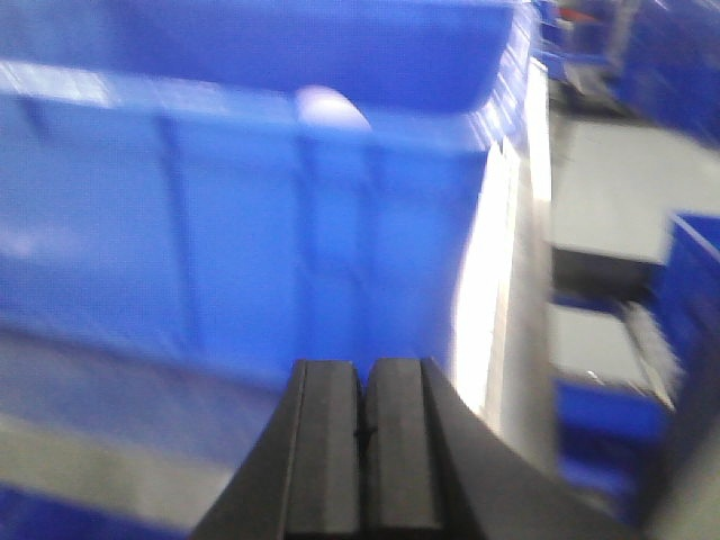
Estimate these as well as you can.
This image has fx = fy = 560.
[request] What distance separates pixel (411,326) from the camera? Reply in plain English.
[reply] Approximately 26.9 centimeters.
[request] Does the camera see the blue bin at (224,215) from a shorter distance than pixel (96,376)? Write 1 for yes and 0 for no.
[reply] 1
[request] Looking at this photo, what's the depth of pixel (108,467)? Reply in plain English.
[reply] That's 27.4 centimeters.
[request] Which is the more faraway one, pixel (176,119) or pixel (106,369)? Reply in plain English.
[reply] I'd go with pixel (106,369).
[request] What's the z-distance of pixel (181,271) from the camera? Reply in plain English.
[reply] 28.2 centimeters from the camera.
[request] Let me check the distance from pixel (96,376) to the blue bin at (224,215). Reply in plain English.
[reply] Roughly 12.4 centimeters in a straight line.
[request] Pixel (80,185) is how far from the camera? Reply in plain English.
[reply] Estimated at 26.9 centimeters.
